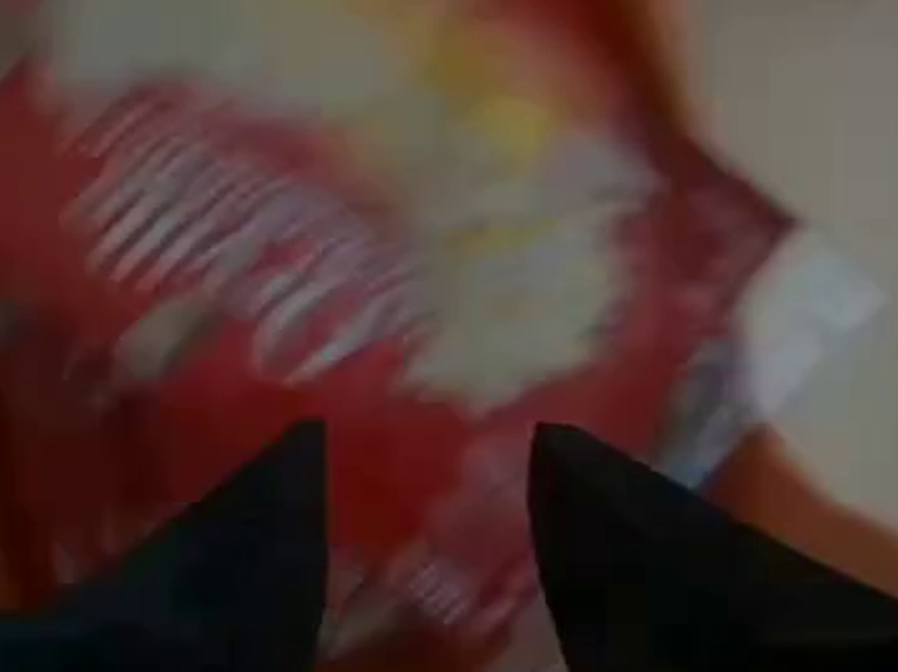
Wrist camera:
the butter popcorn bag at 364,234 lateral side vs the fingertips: left
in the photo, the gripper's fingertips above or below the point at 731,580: above
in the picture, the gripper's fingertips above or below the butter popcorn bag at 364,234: below
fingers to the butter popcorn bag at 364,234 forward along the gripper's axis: 23mm
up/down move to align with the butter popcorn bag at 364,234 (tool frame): up 25mm
